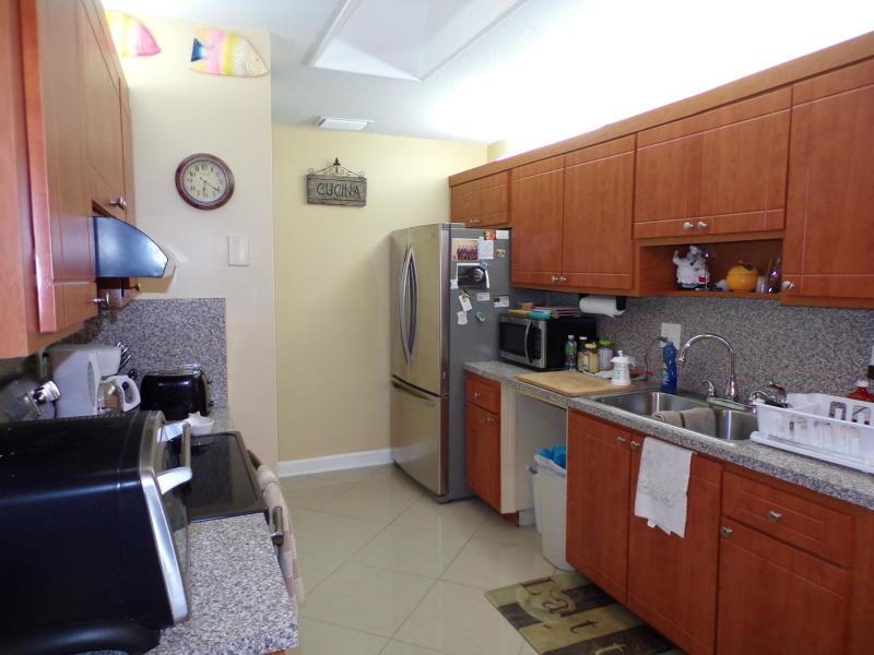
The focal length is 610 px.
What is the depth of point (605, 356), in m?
3.391
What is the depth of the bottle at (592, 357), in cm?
352.7
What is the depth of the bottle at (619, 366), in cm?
307.5
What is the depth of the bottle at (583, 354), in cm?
348.2
